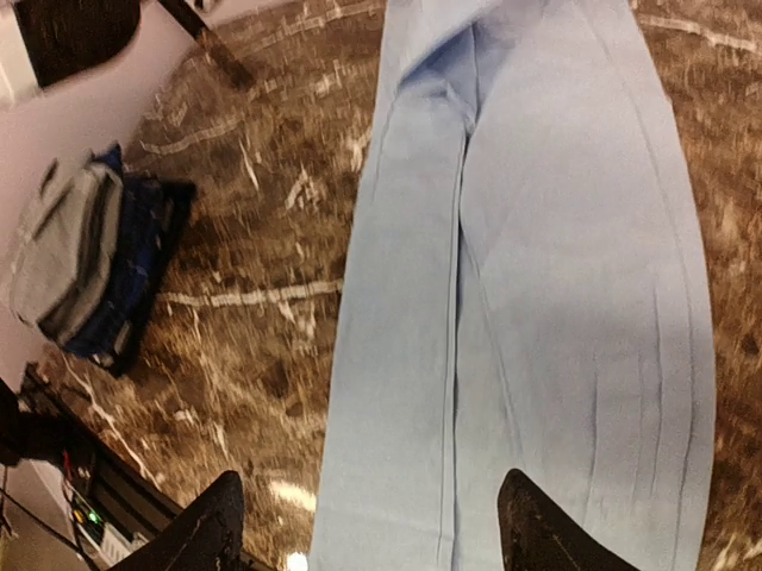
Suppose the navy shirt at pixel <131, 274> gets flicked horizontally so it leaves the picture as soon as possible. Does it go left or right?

left

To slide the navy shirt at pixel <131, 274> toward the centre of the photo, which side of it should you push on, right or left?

left

